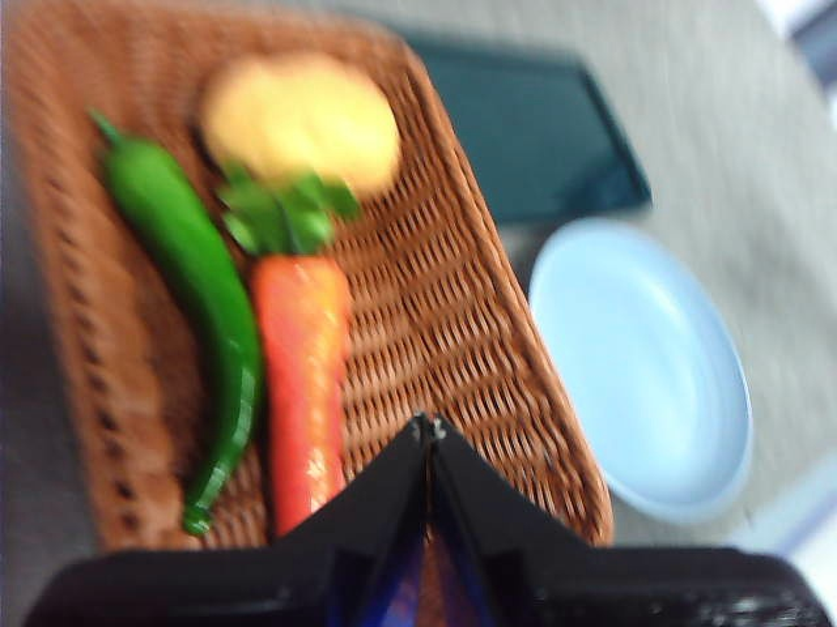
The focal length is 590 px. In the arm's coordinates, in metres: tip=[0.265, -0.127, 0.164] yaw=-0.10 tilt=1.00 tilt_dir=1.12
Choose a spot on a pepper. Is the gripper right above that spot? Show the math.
Pepper: at (198, 301)
Where the gripper would land: (253, 550)
Offset right in the picture ≈ -0.047 m
Offset up in the picture ≈ 0.085 m
Picture right, in the arm's axes = (cos(yaw), sin(yaw)) = (cos(-0.10), sin(-0.10)) = (0.995, -0.100)
Picture up, in the arm's axes = (-sin(yaw), cos(yaw)) = (0.100, 0.995)
Move = offset right × picture right + offset up × picture up = -0.047 × (0.995, -0.100) + 0.085 × (0.100, 0.995) = (-0.038, 0.089) m
New position = tip + move = (0.265, -0.127) + (-0.038, 0.089) = (0.227, -0.038) m
Distance to move = √((-0.038)² + 0.089²) = 0.097 m
Lined up (within 0.02 m)? 0.097 ≥ 0.02, so no
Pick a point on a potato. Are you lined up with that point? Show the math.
Potato: at (304, 120)
Where the gripper would land: (253, 550)
Offset right in the picture ≈ -0.024 m (measured in the arm's xy plane; from this camera angle, the point appears right of the landing spot)
Offset up in the picture ≈ 0.164 m
Picture right, in the arm's axes = (cos(yaw), sin(yaw)) = (cos(-0.10), sin(-0.10)) = (0.995, -0.100)
Picture up, in the arm's axes = (-sin(yaw), cos(yaw)) = (0.100, 0.995)
Move = offset right × picture right + offset up × picture up = -0.024 × (0.995, -0.100) + 0.164 × (0.100, 0.995) = (-0.007, 0.166) m
New position = tip + move = (0.265, -0.127) + (-0.007, 0.166) = (0.258, 0.039) m
Distance to move = √((-0.007)² + 0.166²) = 0.166 m
Lined up (within 0.02 m)? 0.166 ≥ 0.02, so no
